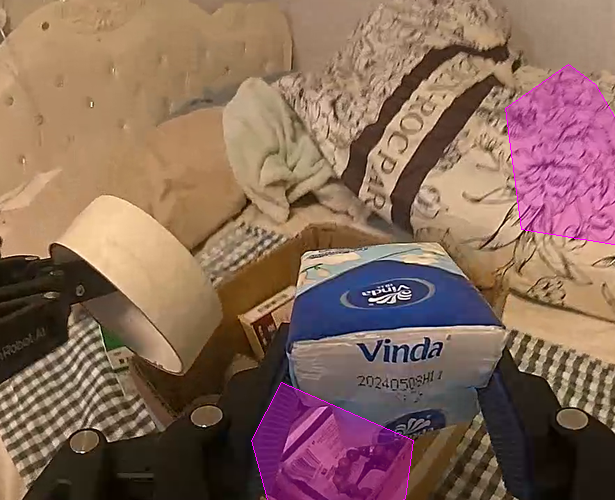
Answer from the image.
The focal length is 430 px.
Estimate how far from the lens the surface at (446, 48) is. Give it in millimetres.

about 640 mm

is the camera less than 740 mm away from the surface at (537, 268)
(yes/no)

yes

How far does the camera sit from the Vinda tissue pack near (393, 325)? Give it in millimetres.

about 92 mm

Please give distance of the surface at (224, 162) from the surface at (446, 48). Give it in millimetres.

about 452 mm

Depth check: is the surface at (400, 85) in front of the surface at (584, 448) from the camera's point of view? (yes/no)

no

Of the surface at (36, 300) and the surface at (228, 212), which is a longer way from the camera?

the surface at (228, 212)

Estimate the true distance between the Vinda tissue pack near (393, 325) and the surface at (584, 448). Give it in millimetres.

about 48 mm

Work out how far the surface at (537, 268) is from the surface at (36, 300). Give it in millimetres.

about 542 mm

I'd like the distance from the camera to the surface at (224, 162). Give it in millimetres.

about 795 mm

